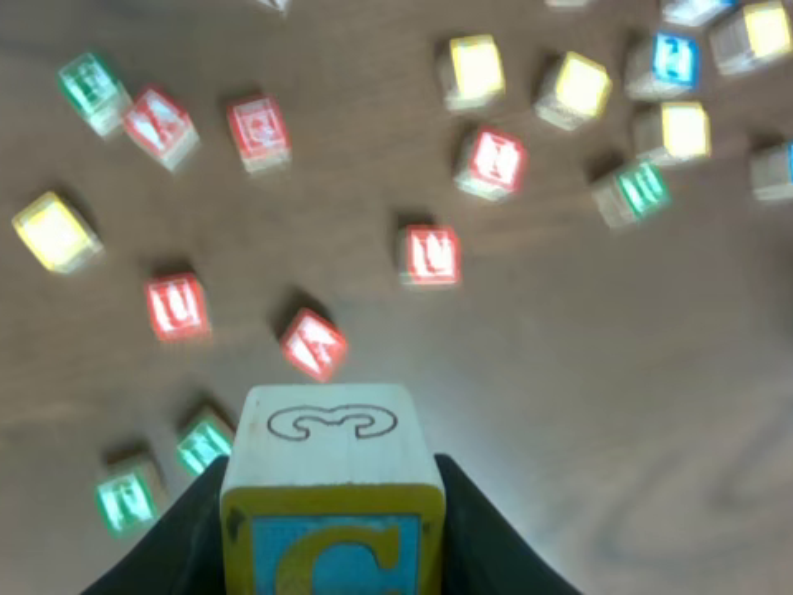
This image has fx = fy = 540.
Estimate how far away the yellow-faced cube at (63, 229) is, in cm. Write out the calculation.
True size ≈ 3.3 cm
Edge pixels: (34, 252), (80, 217)
Apparent size = √((80 - 34)² + (252 - 217)²) = 58 px
Distance from the camera = focal length × true size / apparent size = 540 × 3.3 / 58 = 30.7 cm
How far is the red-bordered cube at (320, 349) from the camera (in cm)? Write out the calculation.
True size ≈ 3.7 cm
Edge pixels: (289, 329), (340, 363)
Apparent size = √((340 - 289)² + (363 - 329)²) = 61 px
Distance from the camera = focal length × true size / apparent size = 540 × 3.7 / 61 = 32.8 cm
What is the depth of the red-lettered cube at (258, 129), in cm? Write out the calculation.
True size ≈ 4.3 cm
Edge pixels: (250, 99), (269, 167)
Apparent size = √((269 - 250)² + (167 - 99)²) = 71 px
Distance from the camera = focal length × true size / apparent size = 540 × 4.3 / 71 = 32.7 cm
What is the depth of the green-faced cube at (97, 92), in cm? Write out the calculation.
True size ≈ 2.9 cm
Edge pixels: (77, 108), (116, 78)
Apparent size = √((116 - 77)² + (108 - 78)²) = 49 px
Distance from the camera = focal length × true size / apparent size = 540 × 2.9 / 49 = 32.0 cm
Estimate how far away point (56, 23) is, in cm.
34.7
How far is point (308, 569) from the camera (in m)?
0.074
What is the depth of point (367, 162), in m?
0.365
